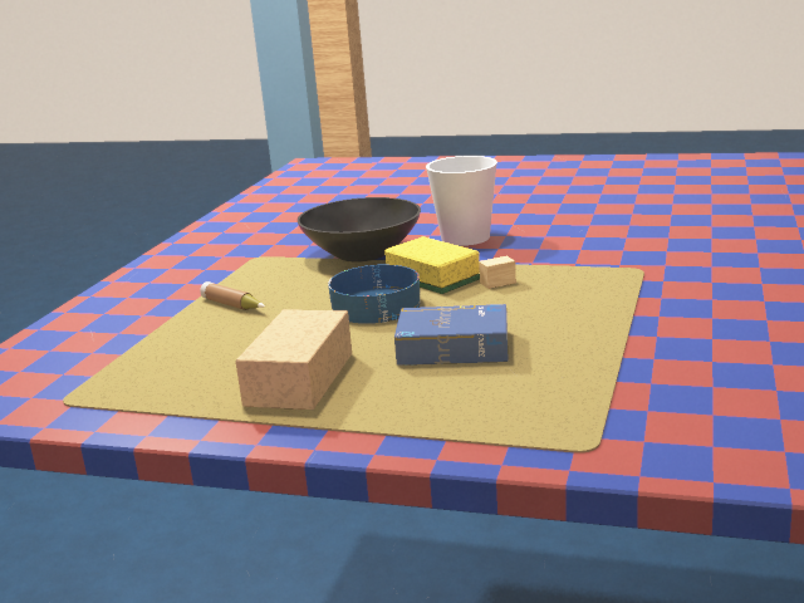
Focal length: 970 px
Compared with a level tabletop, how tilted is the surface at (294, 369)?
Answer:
90°
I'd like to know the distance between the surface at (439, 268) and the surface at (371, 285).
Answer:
8 centimetres
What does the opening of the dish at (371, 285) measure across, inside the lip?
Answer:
9 centimetres
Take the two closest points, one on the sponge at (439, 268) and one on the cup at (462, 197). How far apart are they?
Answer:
7 centimetres
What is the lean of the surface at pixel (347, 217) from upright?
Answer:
40°
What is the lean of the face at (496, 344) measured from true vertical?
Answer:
0°
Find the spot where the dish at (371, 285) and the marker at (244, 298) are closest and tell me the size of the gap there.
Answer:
6 centimetres
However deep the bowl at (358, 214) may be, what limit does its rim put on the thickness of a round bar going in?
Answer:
13 centimetres
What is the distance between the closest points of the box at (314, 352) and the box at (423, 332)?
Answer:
4 centimetres
